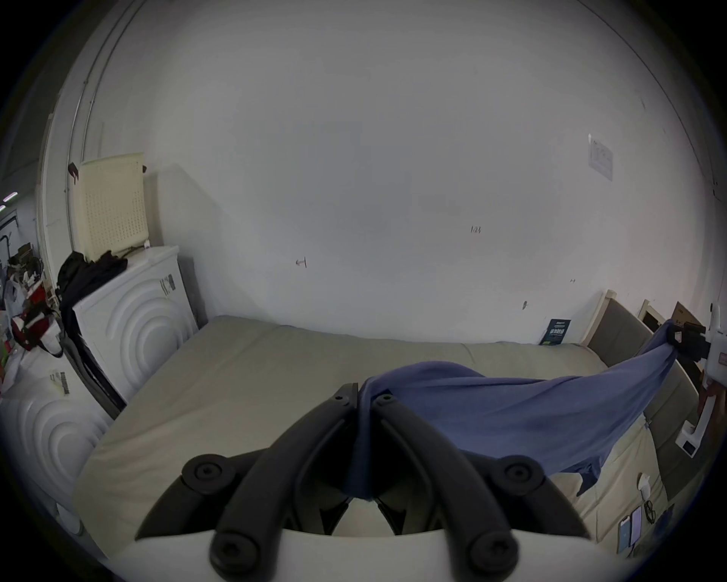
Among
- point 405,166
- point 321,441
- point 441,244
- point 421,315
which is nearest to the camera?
point 321,441

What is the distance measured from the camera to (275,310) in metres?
0.938

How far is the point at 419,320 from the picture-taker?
86.5 centimetres

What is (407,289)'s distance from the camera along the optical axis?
2.667 feet

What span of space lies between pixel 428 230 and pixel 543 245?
511 mm

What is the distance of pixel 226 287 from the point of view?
923mm

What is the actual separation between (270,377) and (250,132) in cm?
89.7

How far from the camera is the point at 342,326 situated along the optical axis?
924 millimetres

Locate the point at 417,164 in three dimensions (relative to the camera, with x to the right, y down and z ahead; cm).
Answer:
(17.7, -42.2, 61.8)

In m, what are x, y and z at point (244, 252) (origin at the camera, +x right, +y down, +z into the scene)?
(-0.515, -0.172, 0.829)

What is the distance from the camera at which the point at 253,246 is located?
0.812 meters

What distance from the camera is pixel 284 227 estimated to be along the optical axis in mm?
764

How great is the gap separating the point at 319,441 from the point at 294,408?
0.561m

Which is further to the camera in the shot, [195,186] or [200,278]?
[200,278]

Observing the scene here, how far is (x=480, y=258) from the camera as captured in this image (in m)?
0.725

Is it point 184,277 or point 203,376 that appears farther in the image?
point 184,277

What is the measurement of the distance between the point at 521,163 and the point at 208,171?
1257 mm

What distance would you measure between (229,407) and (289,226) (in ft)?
2.132

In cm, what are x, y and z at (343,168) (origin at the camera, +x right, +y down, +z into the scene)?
(-6.9, -42.0, 65.1)

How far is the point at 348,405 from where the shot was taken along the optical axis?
0.285ft

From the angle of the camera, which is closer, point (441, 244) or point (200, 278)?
point (441, 244)

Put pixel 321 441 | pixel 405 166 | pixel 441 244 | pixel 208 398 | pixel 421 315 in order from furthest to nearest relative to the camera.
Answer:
pixel 421 315, pixel 441 244, pixel 405 166, pixel 208 398, pixel 321 441

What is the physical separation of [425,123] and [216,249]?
39.38 inches
